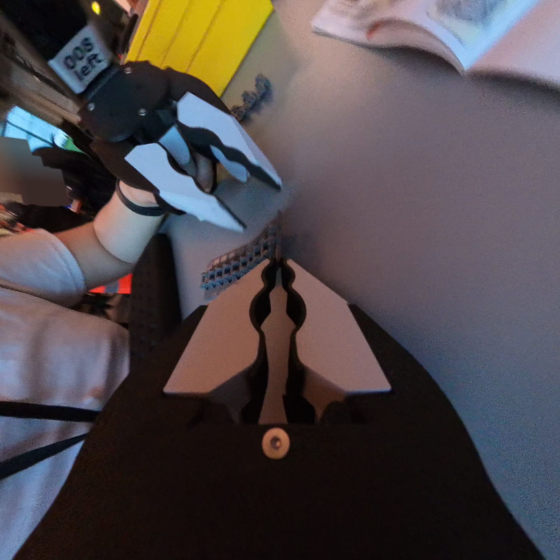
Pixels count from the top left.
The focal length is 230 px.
Question: Could you work out the distance between the bright yellow plastic bin at x=197, y=39 and the strip at x=242, y=263? Round it. Tell me briefly.
Answer: Looks like 0.31 meters.

Question: I'm trying to figure out if the bright yellow plastic bin at x=197, y=39 or the strip at x=242, y=263 is closer to the camera. Which? Answer in a sentence.
Answer: I'd say the strip.

Question: what is distance of point x=234, y=162 to the camera
Round it. Tell me briefly.
Answer: Maybe 0.20 meters.

Question: Give me the depth of point x=103, y=111. Round it. Tell me briefly.
Answer: Somewhere near 0.18 meters.

Question: Where along the depth axis is point x=507, y=5, counting from the camera? Round it. Tell me briefly.
Answer: 0.10 meters, roughly.

Question: distance camera point x=77, y=151
Round it. Answer in a sentence.
Answer: It's about 2.55 meters away.

Question: Could you tell me how far apart point x=234, y=162 and point x=5, y=293 really are? Round it. Tell me briefly.
Answer: About 0.34 meters, straight-line.

